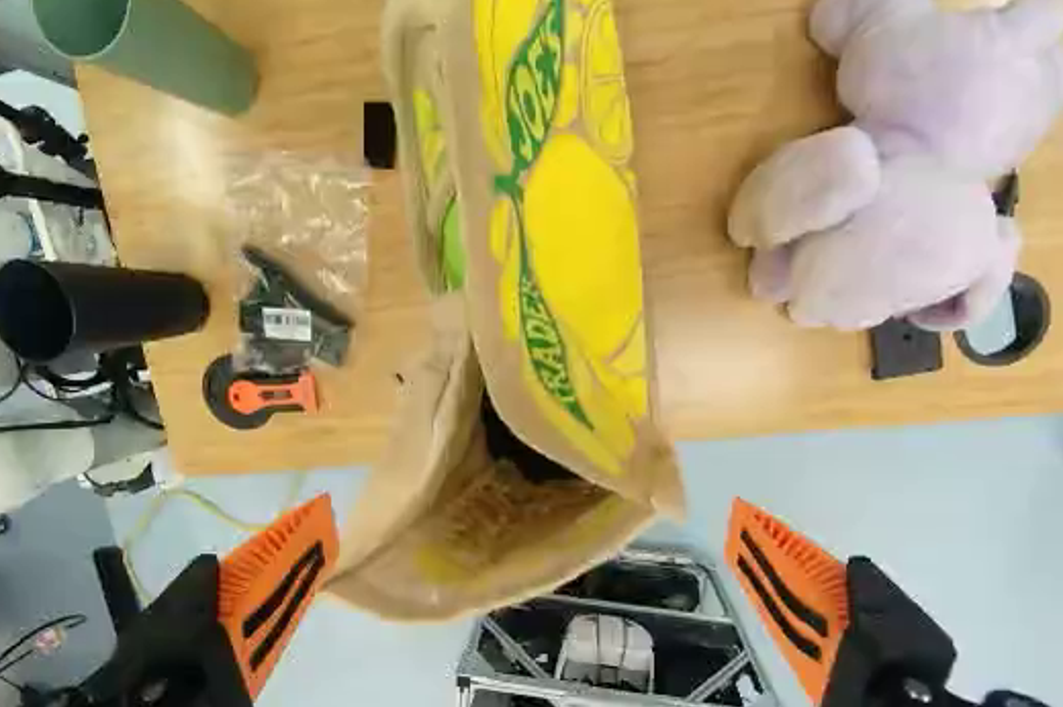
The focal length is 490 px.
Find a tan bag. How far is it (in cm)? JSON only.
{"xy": [473, 522], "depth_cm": 31.1}
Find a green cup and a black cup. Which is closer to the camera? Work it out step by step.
Green cup: at (105, 15), depth ≈ 39.5 cm
Black cup: at (54, 311), depth ≈ 45.6 cm
Depths: 39.5 < 45.6
Closer to the camera: green cup
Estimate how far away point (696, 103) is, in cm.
47.0
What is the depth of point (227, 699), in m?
0.116
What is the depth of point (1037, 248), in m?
0.466
